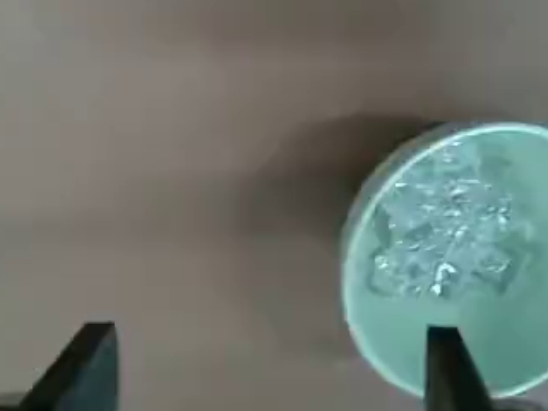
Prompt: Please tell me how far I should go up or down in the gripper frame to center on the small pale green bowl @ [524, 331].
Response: down by 1.7 inches

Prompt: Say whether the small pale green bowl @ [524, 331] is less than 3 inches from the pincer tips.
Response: no

